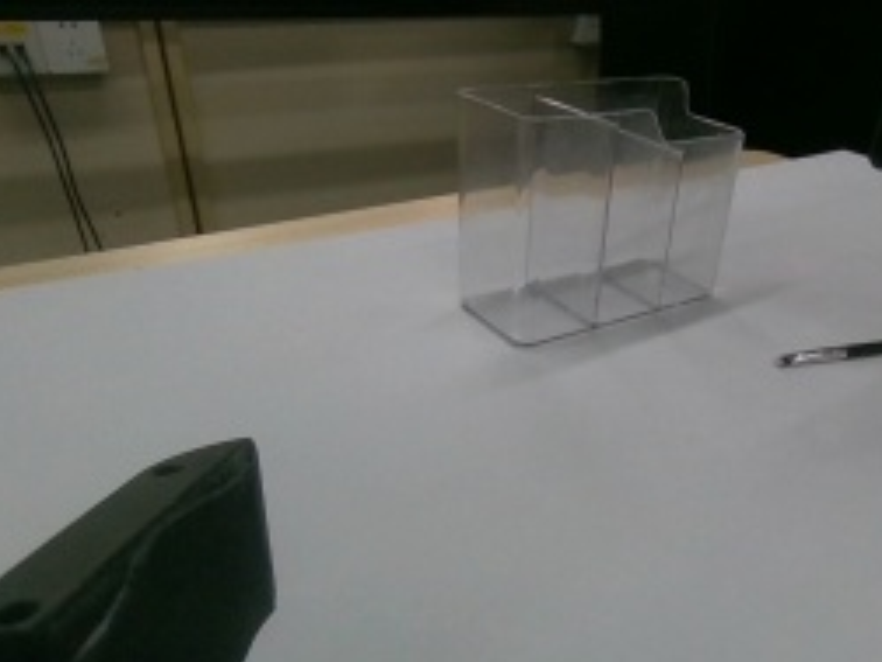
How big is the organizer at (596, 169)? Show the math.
Real span ≈ 13.0 cm
Edges: (460, 211), (726, 211)
Span in pixels = 726 − 460 = 266 px
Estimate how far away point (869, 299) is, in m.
0.414
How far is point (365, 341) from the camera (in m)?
0.340
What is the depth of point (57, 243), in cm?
129.3
